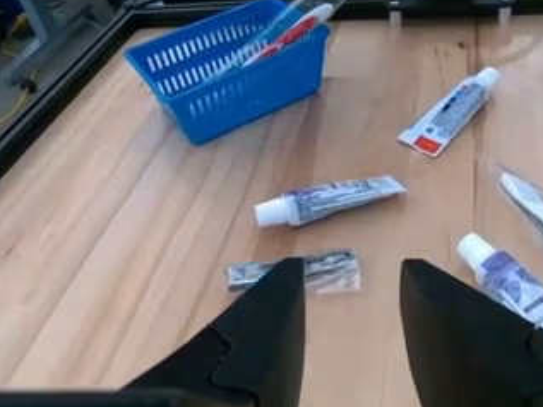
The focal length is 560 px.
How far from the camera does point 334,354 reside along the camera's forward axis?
0.983 feet

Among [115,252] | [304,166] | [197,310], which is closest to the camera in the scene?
[197,310]

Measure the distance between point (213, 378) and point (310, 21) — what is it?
43.7 centimetres

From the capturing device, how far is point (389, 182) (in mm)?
378

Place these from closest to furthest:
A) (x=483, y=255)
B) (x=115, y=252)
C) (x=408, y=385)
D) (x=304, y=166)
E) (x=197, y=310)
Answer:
(x=408, y=385)
(x=483, y=255)
(x=197, y=310)
(x=115, y=252)
(x=304, y=166)

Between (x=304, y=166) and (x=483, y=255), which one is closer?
(x=483, y=255)

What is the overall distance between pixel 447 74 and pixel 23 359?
39.2 cm

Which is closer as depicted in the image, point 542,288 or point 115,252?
point 542,288

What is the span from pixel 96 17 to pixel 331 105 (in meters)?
2.78

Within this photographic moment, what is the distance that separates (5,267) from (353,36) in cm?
38.0

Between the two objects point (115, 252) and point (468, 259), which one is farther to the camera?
point (115, 252)

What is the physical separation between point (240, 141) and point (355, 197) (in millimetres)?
133

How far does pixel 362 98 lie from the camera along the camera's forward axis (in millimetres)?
475

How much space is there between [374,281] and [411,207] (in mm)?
67

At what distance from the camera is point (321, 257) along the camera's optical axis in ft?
1.13

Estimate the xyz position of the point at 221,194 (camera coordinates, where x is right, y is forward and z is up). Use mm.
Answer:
(-36, 416, 7)

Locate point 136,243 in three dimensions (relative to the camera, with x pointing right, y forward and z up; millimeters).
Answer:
(-93, 394, -28)

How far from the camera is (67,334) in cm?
34.5

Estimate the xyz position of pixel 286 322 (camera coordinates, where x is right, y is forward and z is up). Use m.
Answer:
(0.002, 0.080, -0.017)

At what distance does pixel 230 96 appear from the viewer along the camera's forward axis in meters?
0.45

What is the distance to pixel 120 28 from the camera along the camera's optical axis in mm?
641

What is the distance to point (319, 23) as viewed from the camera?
463mm

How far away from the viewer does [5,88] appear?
249.1 centimetres
